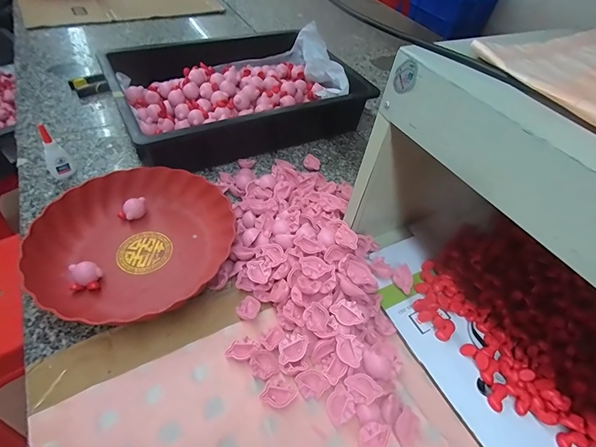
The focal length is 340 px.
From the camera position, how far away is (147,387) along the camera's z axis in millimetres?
350

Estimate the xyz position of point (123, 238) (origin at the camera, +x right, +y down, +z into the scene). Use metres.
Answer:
(-0.244, 0.020, 0.481)

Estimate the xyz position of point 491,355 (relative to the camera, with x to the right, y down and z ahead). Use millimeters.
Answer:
(223, 153, 398)

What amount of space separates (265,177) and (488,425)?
1.358 ft

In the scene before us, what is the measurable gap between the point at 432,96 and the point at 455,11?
8.463 feet

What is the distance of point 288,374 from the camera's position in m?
0.363

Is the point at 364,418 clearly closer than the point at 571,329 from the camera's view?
Yes

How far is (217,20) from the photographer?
0.987 meters

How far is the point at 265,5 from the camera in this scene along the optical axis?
111.8 centimetres

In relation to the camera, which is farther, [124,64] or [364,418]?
[124,64]

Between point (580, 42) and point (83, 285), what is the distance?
0.613 metres

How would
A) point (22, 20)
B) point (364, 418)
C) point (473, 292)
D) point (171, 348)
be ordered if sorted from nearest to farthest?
point (364, 418), point (171, 348), point (473, 292), point (22, 20)

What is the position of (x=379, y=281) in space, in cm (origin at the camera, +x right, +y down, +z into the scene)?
(10.4, 7.5, 44.2)

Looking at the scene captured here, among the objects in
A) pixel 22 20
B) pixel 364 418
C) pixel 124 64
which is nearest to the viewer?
pixel 364 418

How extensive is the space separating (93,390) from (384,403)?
29.1cm

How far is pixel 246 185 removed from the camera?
53.2cm

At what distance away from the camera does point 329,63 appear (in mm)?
670

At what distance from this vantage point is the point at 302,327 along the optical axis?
1.293ft

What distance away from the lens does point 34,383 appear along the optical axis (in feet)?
1.117

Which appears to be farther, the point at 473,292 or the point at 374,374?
the point at 473,292

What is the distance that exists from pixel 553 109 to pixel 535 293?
0.281m

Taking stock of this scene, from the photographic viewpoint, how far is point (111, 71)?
0.594m

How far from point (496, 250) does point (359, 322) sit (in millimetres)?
243
